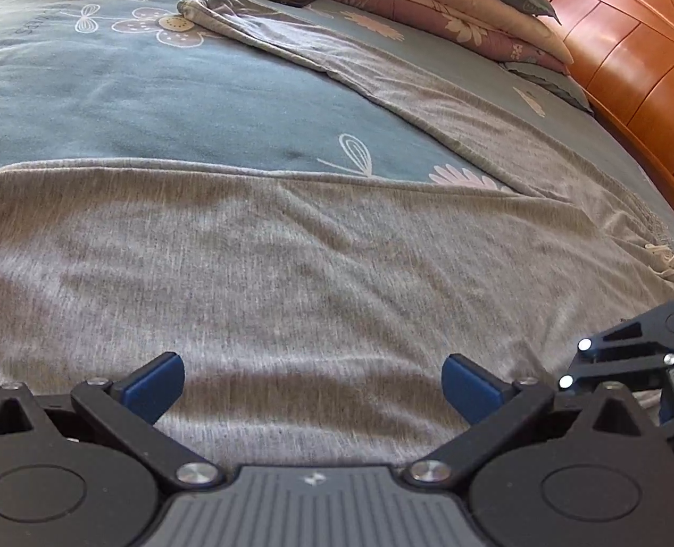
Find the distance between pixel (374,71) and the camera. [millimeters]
495 mm.
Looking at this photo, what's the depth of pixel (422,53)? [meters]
0.696 m.
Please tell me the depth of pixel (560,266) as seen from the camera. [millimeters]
342 mm.
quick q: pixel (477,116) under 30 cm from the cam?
No.
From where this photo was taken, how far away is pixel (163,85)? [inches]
12.4 in.
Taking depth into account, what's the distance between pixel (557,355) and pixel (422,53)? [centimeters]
66.1 cm.
